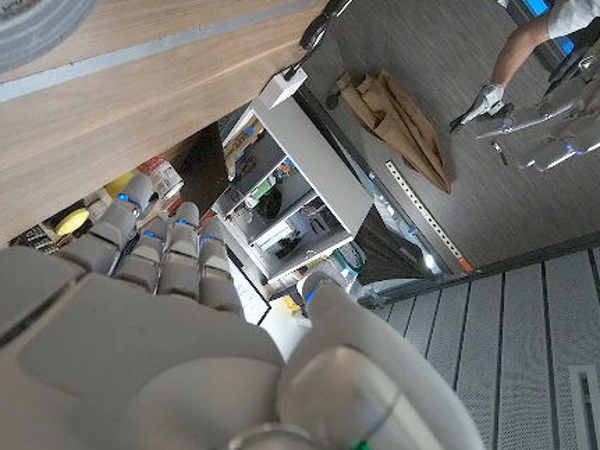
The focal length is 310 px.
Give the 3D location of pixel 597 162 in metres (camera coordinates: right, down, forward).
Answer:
(1.252, -0.250, 1.617)

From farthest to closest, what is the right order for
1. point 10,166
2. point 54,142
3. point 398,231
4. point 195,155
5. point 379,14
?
point 398,231, point 379,14, point 195,155, point 54,142, point 10,166

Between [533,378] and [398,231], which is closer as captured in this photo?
[533,378]

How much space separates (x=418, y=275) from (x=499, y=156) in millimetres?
813

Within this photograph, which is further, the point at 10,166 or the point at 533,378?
the point at 533,378

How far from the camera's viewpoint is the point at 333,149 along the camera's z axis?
2.04m

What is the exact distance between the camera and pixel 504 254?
2.00 meters

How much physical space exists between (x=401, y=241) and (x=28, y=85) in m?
2.19

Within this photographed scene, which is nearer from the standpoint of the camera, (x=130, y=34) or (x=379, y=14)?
(x=130, y=34)

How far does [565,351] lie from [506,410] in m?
0.31

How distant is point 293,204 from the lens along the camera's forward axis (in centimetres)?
216.2

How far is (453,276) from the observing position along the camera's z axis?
7.283ft

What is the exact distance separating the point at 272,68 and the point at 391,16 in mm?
1197

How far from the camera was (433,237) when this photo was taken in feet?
7.04

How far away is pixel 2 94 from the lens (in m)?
0.20

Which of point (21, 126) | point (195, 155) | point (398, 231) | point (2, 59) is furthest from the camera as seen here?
point (398, 231)

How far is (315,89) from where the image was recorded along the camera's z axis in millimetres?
1956

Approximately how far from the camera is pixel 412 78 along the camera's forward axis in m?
1.74

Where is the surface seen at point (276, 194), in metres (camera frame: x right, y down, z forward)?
(-0.184, -0.204, 2.226)

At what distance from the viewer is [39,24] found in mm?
137

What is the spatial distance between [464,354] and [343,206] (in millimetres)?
908

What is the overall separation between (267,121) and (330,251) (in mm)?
798

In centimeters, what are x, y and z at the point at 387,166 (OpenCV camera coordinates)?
(51.0, -33.0, 202.7)
